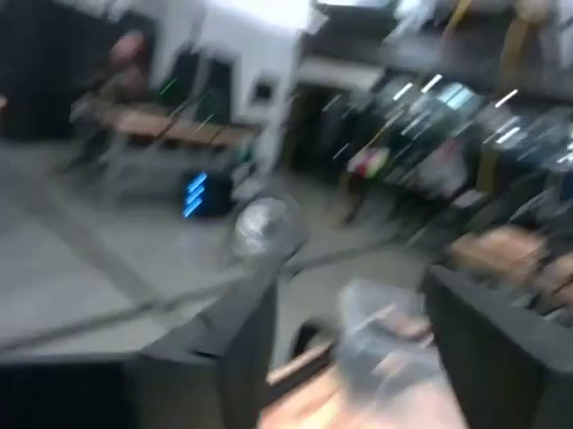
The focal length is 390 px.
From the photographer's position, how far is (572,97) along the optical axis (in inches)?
148.27

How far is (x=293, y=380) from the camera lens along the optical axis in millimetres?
605

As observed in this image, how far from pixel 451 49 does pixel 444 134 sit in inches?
39.21

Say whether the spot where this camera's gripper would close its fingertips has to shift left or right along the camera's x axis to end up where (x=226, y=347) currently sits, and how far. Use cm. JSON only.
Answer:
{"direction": "left", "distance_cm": 3.0}

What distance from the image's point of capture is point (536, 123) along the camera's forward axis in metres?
3.91

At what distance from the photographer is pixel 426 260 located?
165.71 inches

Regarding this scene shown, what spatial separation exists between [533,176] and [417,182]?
1.22 m

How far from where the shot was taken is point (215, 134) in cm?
379.8

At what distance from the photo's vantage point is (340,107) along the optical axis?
4.99 m

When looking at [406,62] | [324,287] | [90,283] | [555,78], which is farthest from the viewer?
[406,62]

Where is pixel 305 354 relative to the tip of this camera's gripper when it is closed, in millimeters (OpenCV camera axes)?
(16, 242, 612)

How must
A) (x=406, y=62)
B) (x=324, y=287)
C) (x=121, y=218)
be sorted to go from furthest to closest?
(x=406, y=62) → (x=121, y=218) → (x=324, y=287)

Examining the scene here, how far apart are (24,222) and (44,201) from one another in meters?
0.44

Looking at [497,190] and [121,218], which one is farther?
[497,190]

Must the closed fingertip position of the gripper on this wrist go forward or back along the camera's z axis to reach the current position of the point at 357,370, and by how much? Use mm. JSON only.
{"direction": "forward", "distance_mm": 427}

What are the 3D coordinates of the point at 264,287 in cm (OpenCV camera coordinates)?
(-0.5, 1.7, 9.0)

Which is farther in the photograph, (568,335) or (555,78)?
(555,78)

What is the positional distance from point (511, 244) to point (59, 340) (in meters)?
2.34

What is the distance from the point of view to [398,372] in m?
0.53

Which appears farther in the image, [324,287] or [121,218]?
[121,218]

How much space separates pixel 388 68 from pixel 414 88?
43.8 centimetres

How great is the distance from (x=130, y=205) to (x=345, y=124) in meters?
2.77

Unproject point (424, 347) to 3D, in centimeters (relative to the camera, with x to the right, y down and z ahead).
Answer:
(22.6, 21.8, 61.1)

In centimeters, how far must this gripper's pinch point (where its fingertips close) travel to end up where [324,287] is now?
292.1

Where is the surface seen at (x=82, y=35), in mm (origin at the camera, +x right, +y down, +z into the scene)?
(-1860, -1652, 3724)

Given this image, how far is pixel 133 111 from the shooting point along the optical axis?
3.33m

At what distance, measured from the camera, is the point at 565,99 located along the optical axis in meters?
3.80
